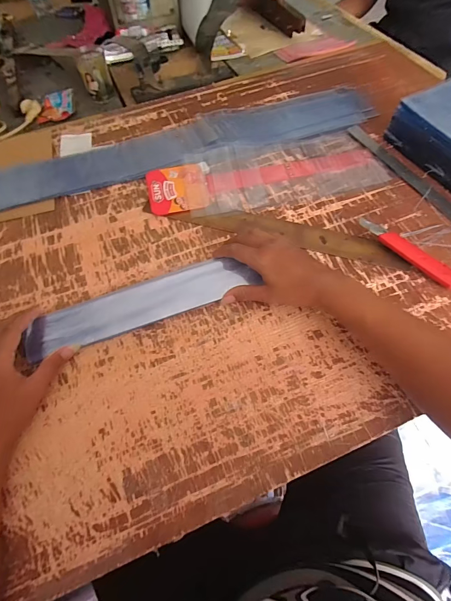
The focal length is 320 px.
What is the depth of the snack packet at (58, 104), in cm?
73.7
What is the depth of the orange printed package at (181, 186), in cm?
57.0
